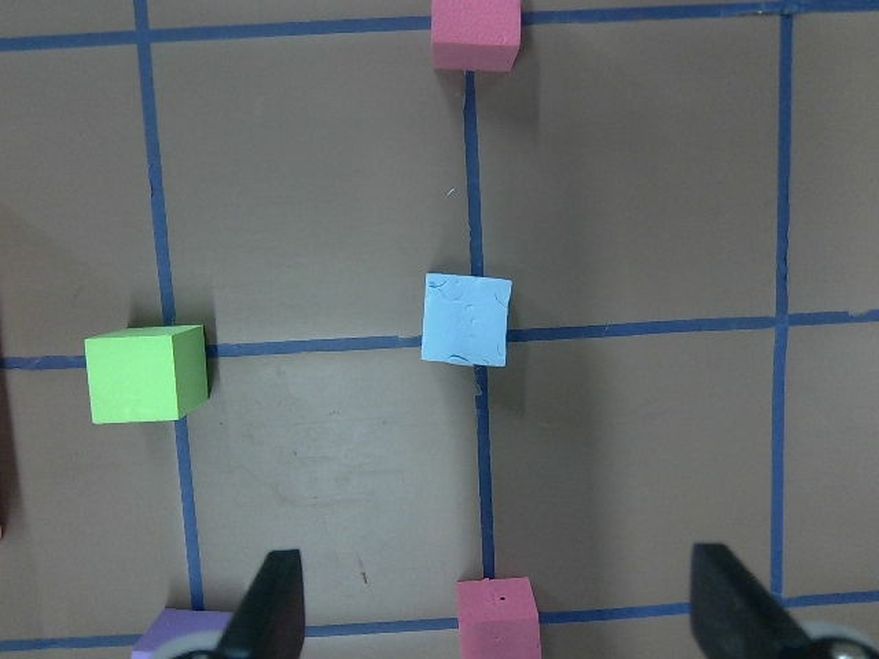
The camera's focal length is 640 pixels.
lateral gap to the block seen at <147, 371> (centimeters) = left by 21.7
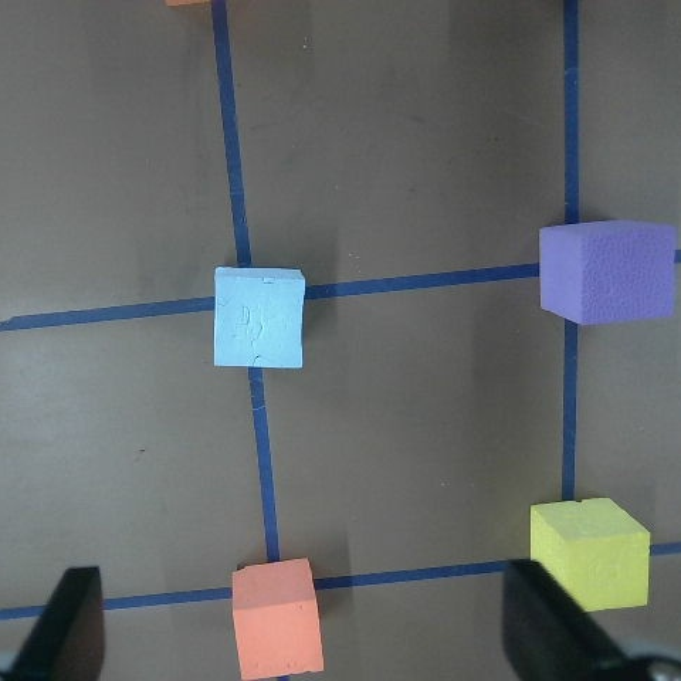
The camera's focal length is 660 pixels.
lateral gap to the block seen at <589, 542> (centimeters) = right by 22.7
